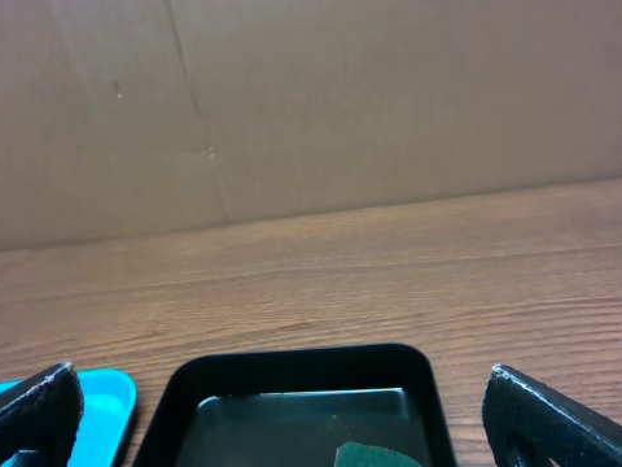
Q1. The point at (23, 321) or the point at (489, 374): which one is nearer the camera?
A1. The point at (489, 374).

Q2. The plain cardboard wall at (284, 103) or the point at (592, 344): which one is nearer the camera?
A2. The point at (592, 344).

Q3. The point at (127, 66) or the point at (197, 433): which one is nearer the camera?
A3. The point at (197, 433).

